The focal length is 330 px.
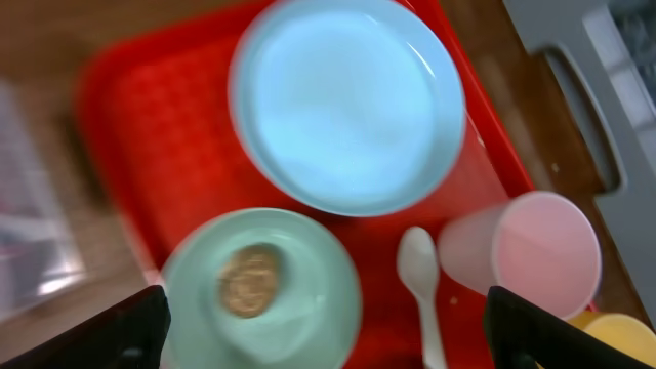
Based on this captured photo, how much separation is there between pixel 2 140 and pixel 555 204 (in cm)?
36.9

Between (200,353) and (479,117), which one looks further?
(479,117)

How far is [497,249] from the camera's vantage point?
0.193 m

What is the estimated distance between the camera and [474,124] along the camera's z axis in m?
0.299

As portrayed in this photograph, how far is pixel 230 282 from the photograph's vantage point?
0.715 feet

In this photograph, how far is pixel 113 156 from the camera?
233mm

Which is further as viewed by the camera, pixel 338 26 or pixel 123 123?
pixel 338 26

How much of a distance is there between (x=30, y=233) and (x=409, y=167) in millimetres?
279

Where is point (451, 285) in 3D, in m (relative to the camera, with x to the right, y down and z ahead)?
(0.101, 0.082, 0.273)

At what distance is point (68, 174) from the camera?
0.231m

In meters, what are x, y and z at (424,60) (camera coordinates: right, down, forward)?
(0.084, -0.109, 0.290)

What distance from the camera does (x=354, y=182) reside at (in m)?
0.268

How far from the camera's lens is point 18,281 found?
216 millimetres

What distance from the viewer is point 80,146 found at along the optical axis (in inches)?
9.28

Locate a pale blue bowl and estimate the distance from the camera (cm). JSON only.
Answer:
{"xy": [309, 298], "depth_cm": 24.3}

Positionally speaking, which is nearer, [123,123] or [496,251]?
[496,251]

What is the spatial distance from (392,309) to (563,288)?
11.6cm

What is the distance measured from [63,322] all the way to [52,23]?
8.46 inches
